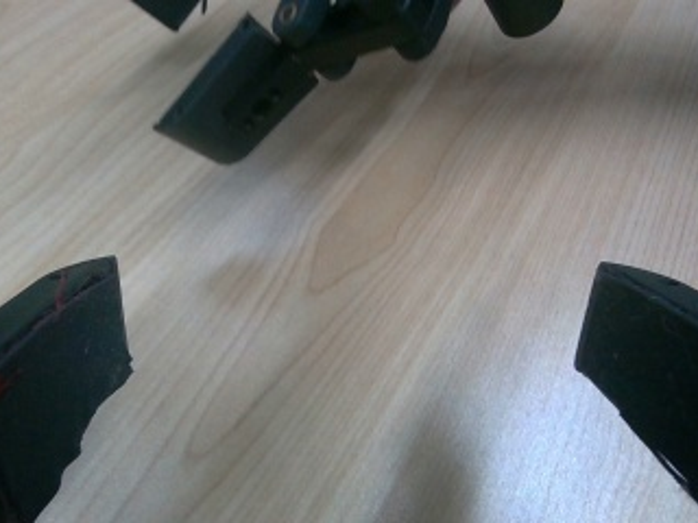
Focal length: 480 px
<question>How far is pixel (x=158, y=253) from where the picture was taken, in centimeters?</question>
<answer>Roughly 15.2 centimeters.</answer>
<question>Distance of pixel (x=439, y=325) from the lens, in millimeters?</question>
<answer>Roughly 145 millimeters.</answer>
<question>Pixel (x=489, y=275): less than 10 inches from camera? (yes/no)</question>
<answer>Yes.</answer>
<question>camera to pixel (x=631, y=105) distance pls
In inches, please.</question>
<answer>Roughly 8.2 inches.</answer>
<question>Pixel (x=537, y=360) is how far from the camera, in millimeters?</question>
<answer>Roughly 142 millimeters.</answer>
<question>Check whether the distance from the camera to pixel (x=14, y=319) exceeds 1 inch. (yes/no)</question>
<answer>Yes.</answer>
